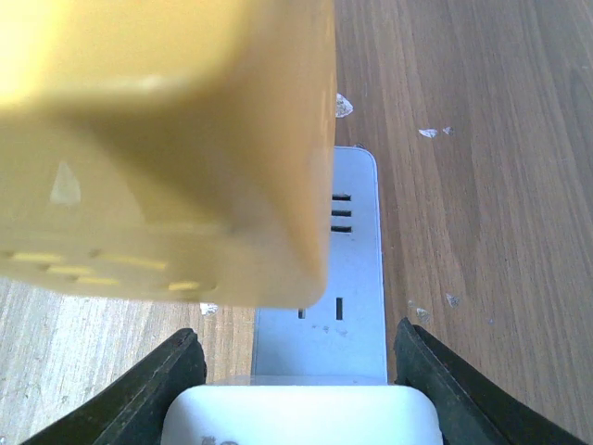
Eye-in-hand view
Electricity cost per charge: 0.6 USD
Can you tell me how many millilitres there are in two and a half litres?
There are 2500 millilitres in two and a half litres.
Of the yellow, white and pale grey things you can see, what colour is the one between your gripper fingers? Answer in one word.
White
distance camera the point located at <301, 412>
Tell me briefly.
That's 6.5 cm.
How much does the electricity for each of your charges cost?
Each charge costs 0.6 USD in electricity.
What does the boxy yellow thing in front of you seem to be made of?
It seems to be made of smooth, shiny plastic.
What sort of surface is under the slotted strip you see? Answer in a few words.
A brown wood-grain surface
